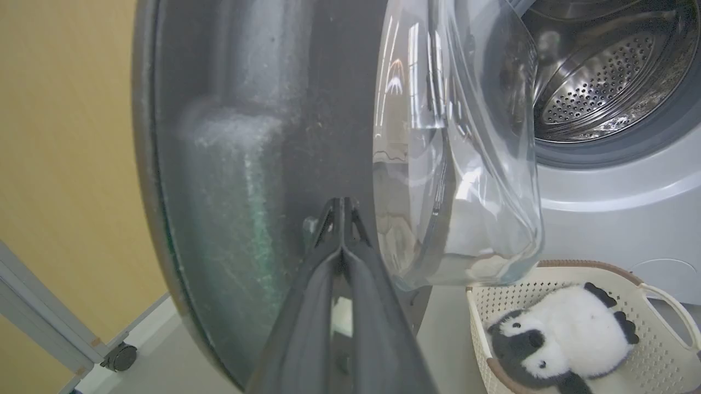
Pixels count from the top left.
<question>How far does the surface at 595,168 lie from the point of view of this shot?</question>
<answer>I'd say 448 mm.</answer>
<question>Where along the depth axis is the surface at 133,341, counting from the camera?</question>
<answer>671 mm from the camera.</answer>
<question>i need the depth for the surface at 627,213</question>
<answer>Looks like 447 mm.</answer>
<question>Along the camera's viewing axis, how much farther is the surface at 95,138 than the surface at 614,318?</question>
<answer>It's 101 mm deeper.</answer>
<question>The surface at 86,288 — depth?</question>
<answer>I'd estimate 541 mm.</answer>
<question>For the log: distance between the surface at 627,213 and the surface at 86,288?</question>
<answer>1064 mm</answer>
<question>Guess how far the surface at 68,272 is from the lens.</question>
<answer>It's about 513 mm away.</answer>
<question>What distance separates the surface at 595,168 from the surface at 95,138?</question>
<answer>Estimated: 947 mm.</answer>
